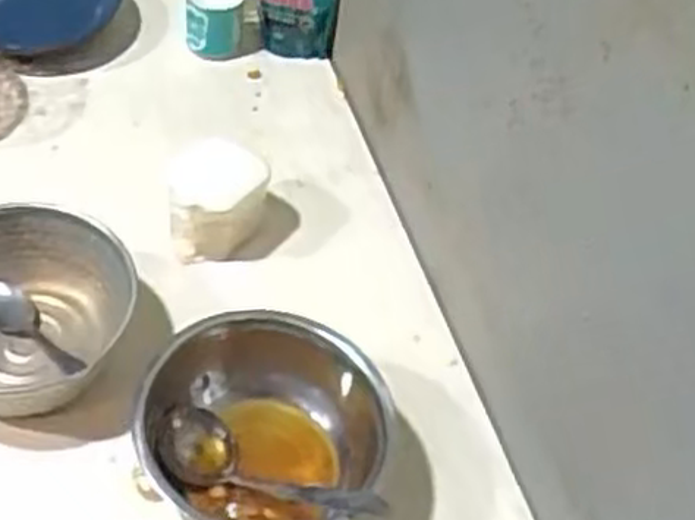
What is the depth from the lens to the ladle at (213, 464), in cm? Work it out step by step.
Opposite edges: (170, 412), (379, 514)
True size parallel to the image plane ≈ 16.7 cm
Size in the image = √((379 − 170)² + (514 − 412)²) = 233 px
Focal length ≈ 1010 px
Distance = focal length × true size ÷ size in the image = 1010 × 16.7 ÷ 233 = 72.4 cm
